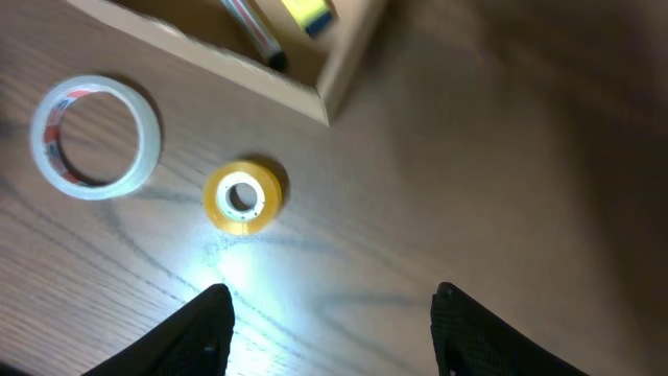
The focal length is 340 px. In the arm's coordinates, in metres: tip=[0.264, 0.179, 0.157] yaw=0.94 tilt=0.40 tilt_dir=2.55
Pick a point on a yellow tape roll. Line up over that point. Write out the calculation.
Yellow tape roll: at (240, 222)
Spot straight below the gripper: (335, 225)
Gap right in the picture ≈ -0.070 m
Gap up in the picture ≈ 0.003 m
Picture right, in the arm's axes = (cos(yaw), sin(yaw)) = (cos(0.94), sin(0.94)) = (0.590, 0.808)
Picture up, in the arm's axes = (-sin(yaw), cos(yaw)) = (-0.808, 0.590)
Move = gap right × picture right + gap up × picture up = -0.070 × (0.590, 0.808) + 0.003 × (-0.808, 0.590) = (-0.044, -0.055) m
New position = tip + move = (0.264, 0.179) + (-0.044, -0.055) = (0.220, 0.124) m
Length of the move = √((-0.044)² + (-0.055)²) = 0.070 m
Lined up before the move (within 0.02 m)? 0.070 ≥ 0.02, so no
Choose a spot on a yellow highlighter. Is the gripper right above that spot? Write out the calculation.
Yellow highlighter: at (316, 17)
Spot straight below the gripper: (335, 225)
Gap right in the picture ≈ -0.014 m
Gap up in the picture ≈ 0.153 m
Picture right, in the arm's axes = (cos(yaw), sin(yaw)) = (cos(0.94), sin(0.94)) = (0.590, 0.808)
Picture up, in the arm's axes = (-sin(yaw), cos(yaw)) = (-0.808, 0.590)
Move = gap right × picture right + gap up × picture up = -0.014 × (0.590, 0.808) + 0.153 × (-0.808, 0.590) = (-0.132, 0.079) m
New position = tip + move = (0.264, 0.179) + (-0.132, 0.079) = (0.132, 0.258) m
Length of the move = √((-0.132)² + 0.079²) = 0.154 m
Lined up (within 0.02 m)? 0.154 ≥ 0.02, so no
